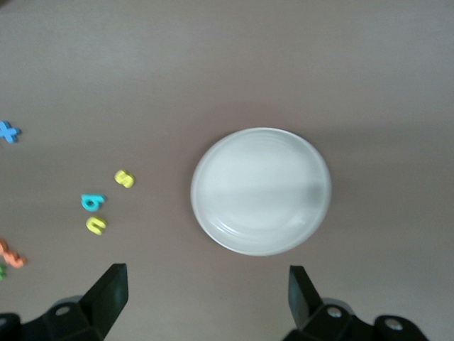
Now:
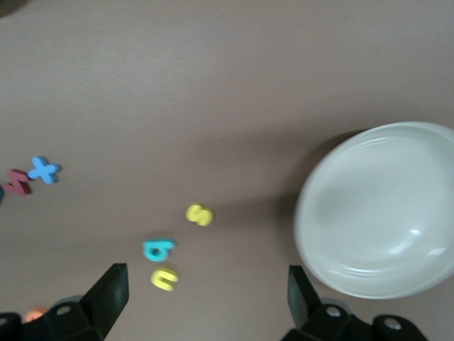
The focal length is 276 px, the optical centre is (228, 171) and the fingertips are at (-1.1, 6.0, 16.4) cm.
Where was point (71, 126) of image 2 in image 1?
[30, 100]
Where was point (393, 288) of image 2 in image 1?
[265, 248]
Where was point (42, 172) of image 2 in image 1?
[6, 134]
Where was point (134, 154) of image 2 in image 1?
[78, 127]
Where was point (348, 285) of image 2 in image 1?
[231, 243]
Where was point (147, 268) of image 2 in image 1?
[84, 216]
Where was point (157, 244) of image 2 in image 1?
[92, 198]
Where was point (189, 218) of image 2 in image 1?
[117, 180]
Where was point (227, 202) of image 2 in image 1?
[145, 171]
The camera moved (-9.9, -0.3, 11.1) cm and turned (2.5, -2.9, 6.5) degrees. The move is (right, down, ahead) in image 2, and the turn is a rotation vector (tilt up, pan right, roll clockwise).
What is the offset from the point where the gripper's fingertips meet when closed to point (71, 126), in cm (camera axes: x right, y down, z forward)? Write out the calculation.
Match in image 1: (30, 100)
Lens distortion: small
Corrected for the turn = (30, 100) rotated by (-2.5, 2.9, -6.5) degrees = (46, 136)
Disparity in x = 46 - 71 = -25 px
Pixels from centre = 46 - 228 = -182 px
Depth = (focal length * move right - pixels from centre * move ahead) / disparity = (276 * (-9.9) - (-182) * 11.1) / (-25) = (-2732.4 - (-2020.2)) / (-25) = -712.2 / (-25) = 28.5 cm
Right of the camera: about -16.5 cm
Down from the camera: about -4.7 cm
Offset = (right, down, depth) - fingertips = (-16.5, -4.7, 28.5) - (-1.1, 6.0, 16.4) = (-15.4, -10.7, 12.1) cm
Between the fingers? no
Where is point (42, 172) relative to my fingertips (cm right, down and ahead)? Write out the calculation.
Match in image 1: (6, 134)
Lens distortion: small, but the parallax is too slight for a reliable depth
Depth by eye: about 28.5 cm
Right of the camera: about -19.5 cm
Down from the camera: about 0.1 cm
Offset = (right, down, depth) - fingertips = (-19.5, 0.1, 28.5) - (-1.1, 6.0, 16.4) = (-18.4, -5.9, 12.1) cm
Between the fingers? no
